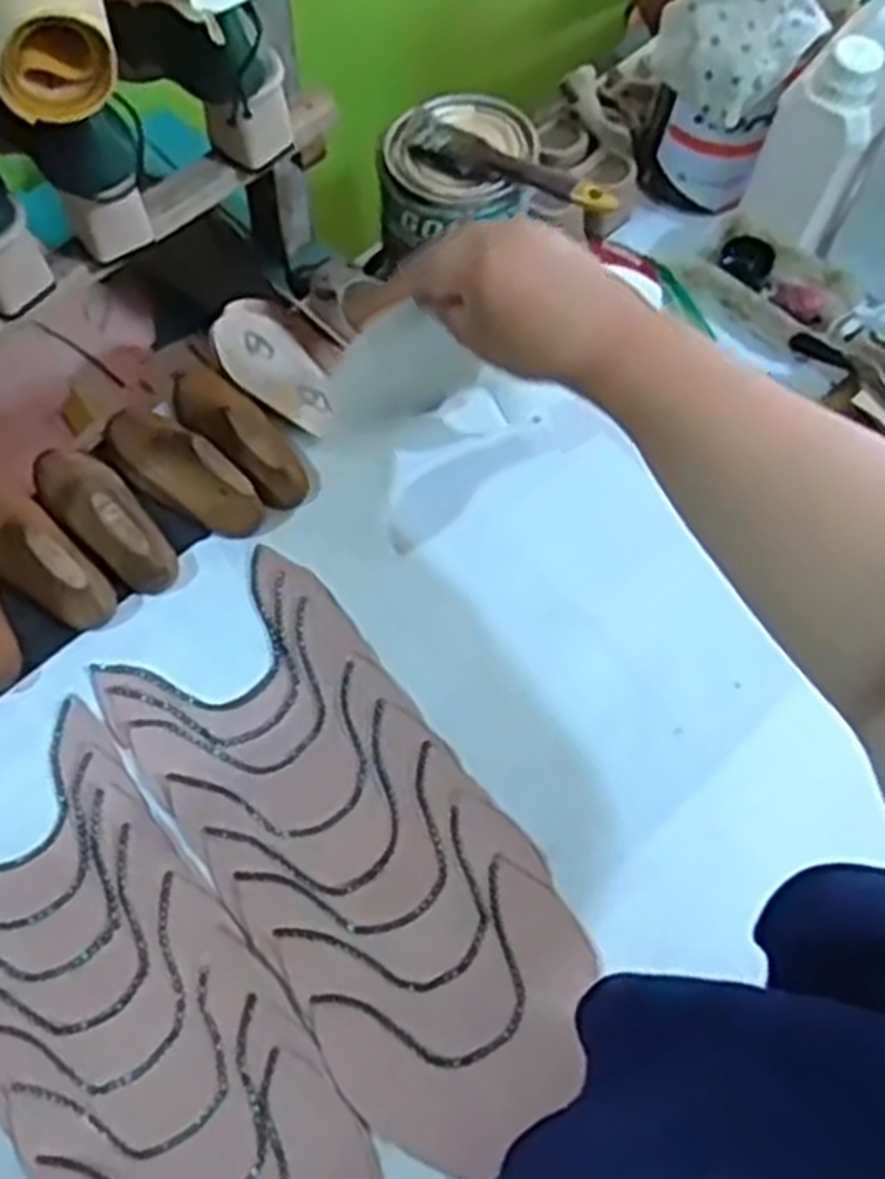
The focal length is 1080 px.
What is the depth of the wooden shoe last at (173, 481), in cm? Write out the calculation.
Opposite edges: (105, 426), (263, 521)
Actual span ~ 13.0 cm
Span in the image = sqrt((263 - 105)**2 + (521 - 426)**2) = 184 px
Distance from the camera = focal length * actual span / span in the image = 1080 * 13.0 / 184 = 76.3 cm
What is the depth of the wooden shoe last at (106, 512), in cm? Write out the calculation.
Opposite edges: (41, 454), (172, 585)
Actual span ~ 12.7 cm
Span in the image = sqrt((172 - 41)**2 + (585 - 454)**2) = 185 px
Distance from the camera = focal length * actual span / span in the image = 1080 * 12.7 / 185 = 74.1 cm
